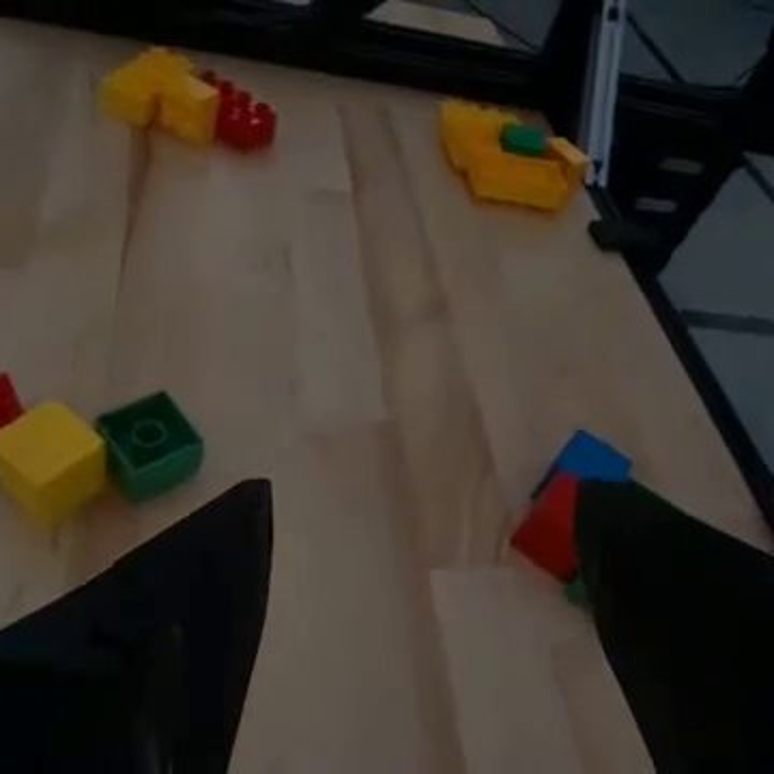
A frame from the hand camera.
Would the yellow cube seen at (48, 450) sit on the right once the photo is rotated through 180 degrees?
1: no 2: yes
2
Scanning sideways across the image, starting from which edge, left or right, would the yellow cube seen at (48, 450) turn up later?
1: right 2: left
1
Suppose the green block seen at (153, 439) and a cup placed at the exact middle of the image trade positions. Which way does the green block seen at (153, 439) travel, left or right?
1: left 2: right
2
For a narrow frame that holds only half the photo, right or left, which half should go in so the green block seen at (153, 439) is included?
1: right 2: left
2
